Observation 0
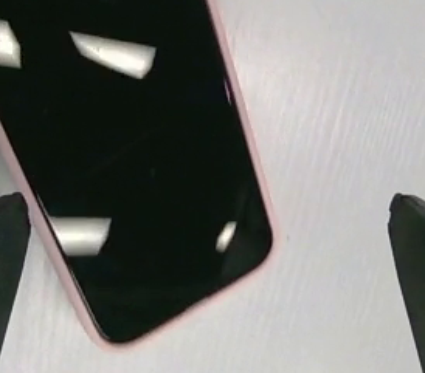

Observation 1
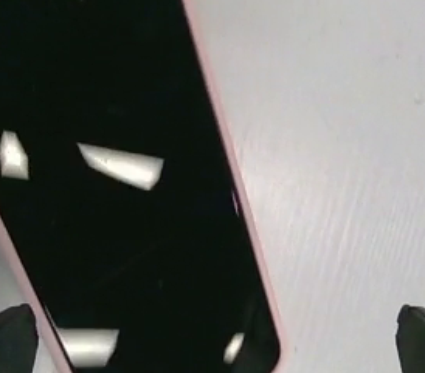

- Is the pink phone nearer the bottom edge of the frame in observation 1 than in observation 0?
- Yes
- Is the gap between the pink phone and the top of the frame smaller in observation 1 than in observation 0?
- No
